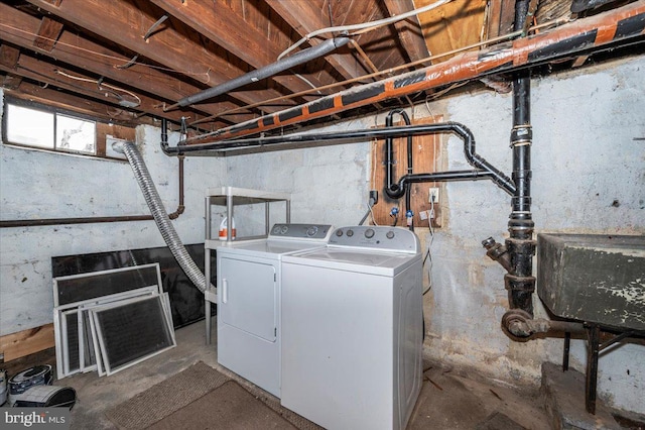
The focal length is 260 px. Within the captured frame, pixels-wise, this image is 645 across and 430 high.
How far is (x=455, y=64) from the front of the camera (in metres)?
1.33

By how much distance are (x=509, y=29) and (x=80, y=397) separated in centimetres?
346

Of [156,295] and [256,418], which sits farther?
[156,295]

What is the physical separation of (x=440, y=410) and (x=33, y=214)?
11.3 feet

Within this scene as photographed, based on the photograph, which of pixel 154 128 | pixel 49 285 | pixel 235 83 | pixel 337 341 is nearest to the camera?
pixel 337 341

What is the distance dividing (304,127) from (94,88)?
1.79 m

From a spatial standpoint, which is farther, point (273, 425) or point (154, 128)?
point (154, 128)

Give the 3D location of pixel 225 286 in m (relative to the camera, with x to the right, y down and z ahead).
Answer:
(-0.76, 0.55, 2.02)

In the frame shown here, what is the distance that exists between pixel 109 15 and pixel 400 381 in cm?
242

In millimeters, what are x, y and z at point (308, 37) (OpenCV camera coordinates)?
(-67, -870, 1275)

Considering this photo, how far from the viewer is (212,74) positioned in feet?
5.98

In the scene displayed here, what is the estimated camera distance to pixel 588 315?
1149 mm

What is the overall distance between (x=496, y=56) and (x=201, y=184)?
3.18 metres

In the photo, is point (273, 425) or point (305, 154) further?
point (305, 154)

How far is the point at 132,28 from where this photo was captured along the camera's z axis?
140 cm

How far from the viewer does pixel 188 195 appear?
126 inches

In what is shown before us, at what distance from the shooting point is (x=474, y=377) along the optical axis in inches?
77.3

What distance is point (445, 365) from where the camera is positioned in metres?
2.08

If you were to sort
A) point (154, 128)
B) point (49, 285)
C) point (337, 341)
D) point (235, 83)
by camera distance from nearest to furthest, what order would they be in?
point (337, 341), point (235, 83), point (49, 285), point (154, 128)

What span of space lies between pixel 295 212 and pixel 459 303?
176 centimetres

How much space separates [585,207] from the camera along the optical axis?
165 centimetres

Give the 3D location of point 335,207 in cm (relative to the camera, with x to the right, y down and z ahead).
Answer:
(13, -8, 260)

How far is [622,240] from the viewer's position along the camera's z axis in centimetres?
133
